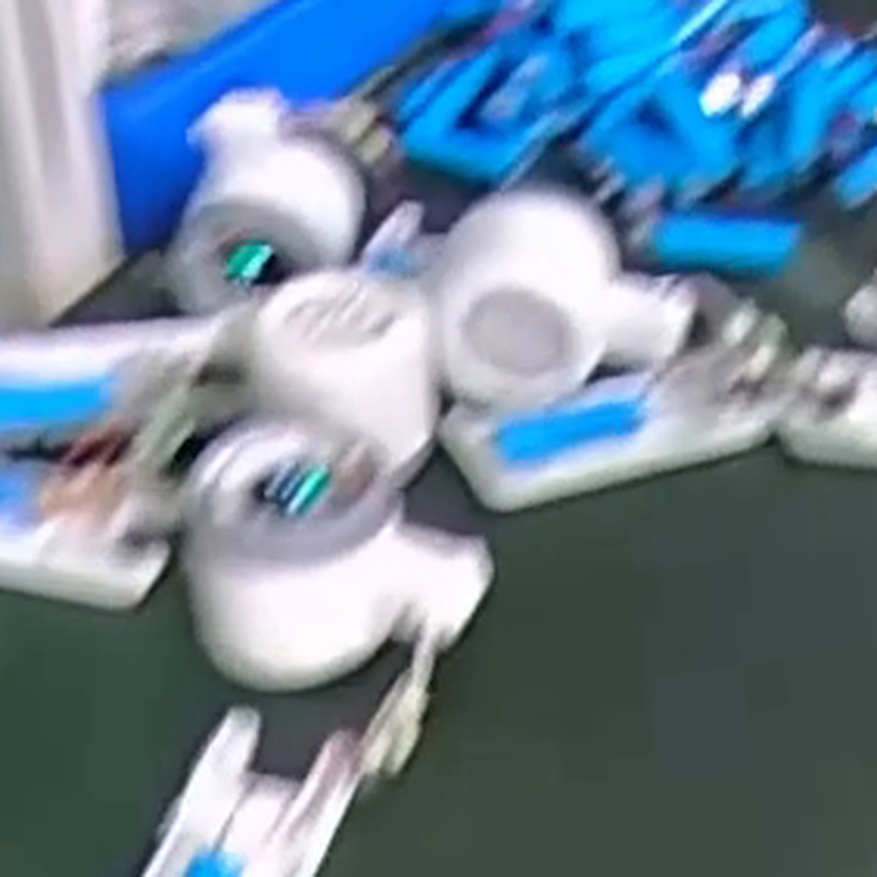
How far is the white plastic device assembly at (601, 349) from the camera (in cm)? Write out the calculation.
Edge pixels: (444, 415), (778, 413)
Real span ≈ 10.6 cm
Apparent span = √((778 − 444)² + (415 − 413)²) = 334 px
Focal length ≈ 1890 px
Depth = focal length × real span / apparent span = 1890 × 10.6 / 334 = 60.0 cm
